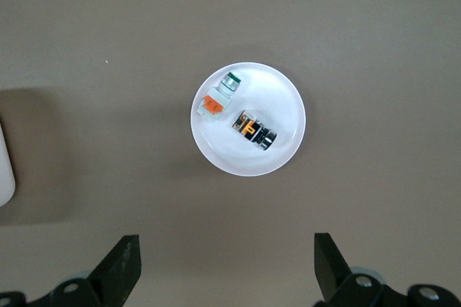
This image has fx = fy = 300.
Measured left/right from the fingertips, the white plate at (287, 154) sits 8.0 cm right.
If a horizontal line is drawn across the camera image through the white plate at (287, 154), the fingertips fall below it.
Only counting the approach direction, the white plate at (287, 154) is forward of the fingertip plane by 31.8 cm.
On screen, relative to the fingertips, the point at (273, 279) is lower.
